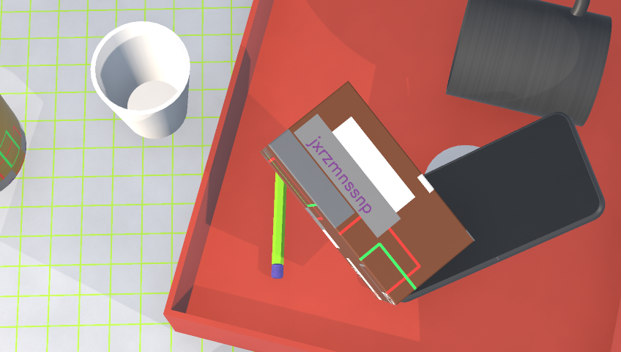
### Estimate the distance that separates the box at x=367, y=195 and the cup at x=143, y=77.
Close to 22.7 centimeters.

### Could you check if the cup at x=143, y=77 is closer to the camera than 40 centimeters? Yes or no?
No

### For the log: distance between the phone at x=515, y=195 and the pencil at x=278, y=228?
Somewhere around 16.8 centimeters.

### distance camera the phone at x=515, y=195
It's 82.6 centimeters away.

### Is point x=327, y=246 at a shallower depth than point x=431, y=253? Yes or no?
No

